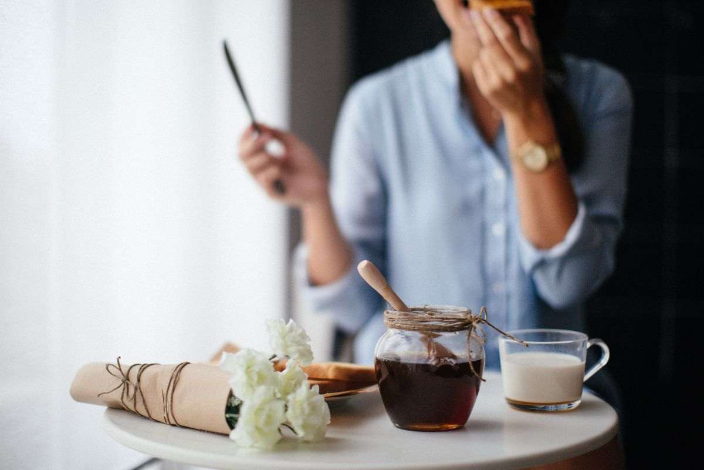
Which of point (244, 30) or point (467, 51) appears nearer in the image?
point (467, 51)

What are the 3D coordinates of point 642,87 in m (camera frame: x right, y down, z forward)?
(1.17, -0.59, 2.91)

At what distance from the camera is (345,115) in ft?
5.01

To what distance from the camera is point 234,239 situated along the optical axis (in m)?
1.82

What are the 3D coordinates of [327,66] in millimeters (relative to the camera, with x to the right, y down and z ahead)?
(-89, -617, 2637)

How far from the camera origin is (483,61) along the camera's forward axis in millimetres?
1067

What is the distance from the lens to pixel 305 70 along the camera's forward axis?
2432mm

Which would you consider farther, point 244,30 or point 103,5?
point 244,30

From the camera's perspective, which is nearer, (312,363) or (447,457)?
(447,457)

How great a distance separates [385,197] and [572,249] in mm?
429

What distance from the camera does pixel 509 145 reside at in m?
1.12

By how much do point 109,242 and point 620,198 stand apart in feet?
2.88

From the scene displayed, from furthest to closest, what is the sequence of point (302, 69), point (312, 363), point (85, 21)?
point (302, 69) → point (85, 21) → point (312, 363)

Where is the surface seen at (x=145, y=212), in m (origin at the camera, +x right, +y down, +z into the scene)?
(-0.35, -0.04, 1.21)

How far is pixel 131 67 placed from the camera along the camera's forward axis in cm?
116

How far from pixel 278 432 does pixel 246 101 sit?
0.65 metres

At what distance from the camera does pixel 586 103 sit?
1353mm

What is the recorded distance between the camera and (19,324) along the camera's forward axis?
821 millimetres

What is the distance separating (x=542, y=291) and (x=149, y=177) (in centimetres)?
71

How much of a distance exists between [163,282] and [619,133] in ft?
2.86

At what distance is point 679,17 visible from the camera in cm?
289

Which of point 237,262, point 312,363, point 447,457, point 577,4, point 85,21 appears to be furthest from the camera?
point 577,4

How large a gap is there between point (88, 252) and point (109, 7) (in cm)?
38
